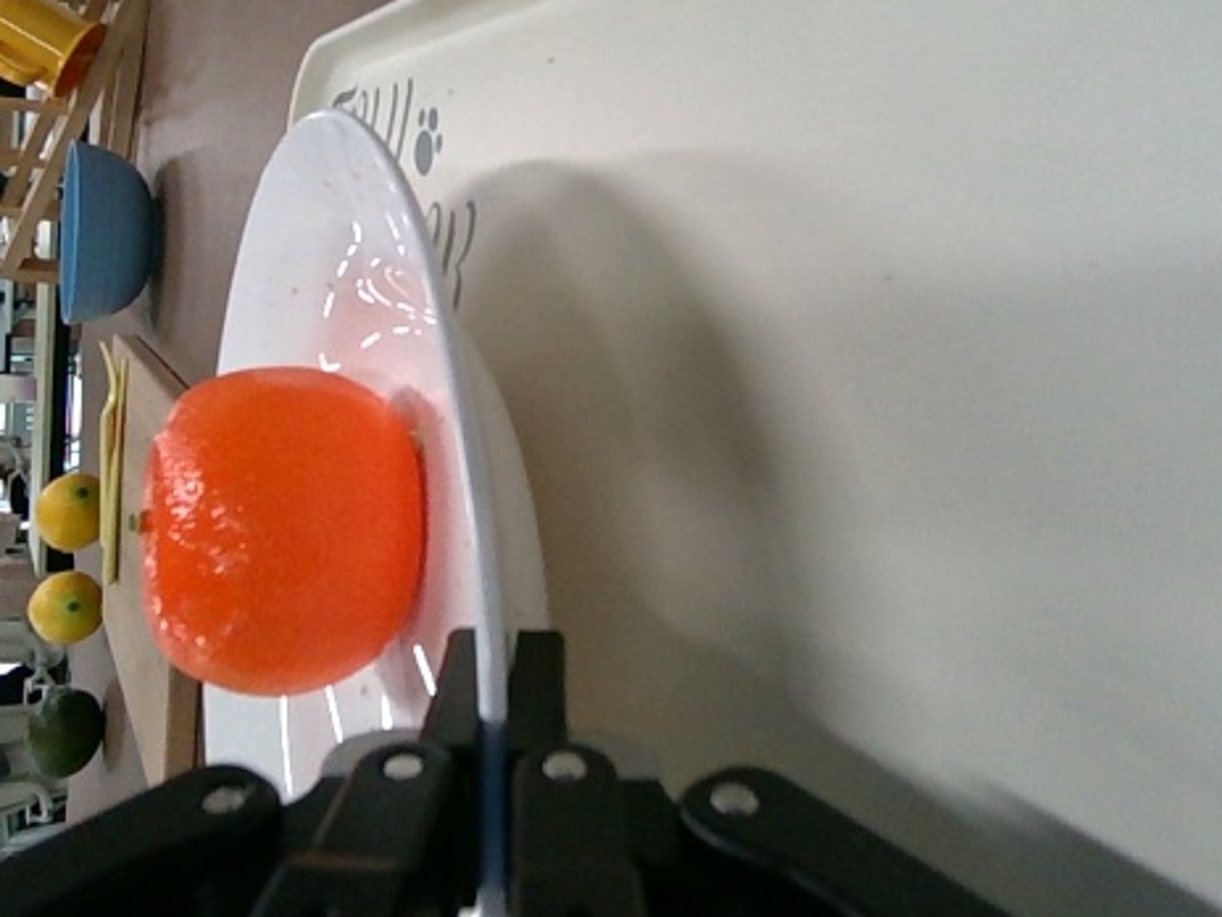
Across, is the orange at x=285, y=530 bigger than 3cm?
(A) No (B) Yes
(B)
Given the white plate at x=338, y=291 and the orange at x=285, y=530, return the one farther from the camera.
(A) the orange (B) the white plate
(B)
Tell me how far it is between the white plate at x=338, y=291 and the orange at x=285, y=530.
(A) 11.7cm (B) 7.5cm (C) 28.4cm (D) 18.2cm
(B)
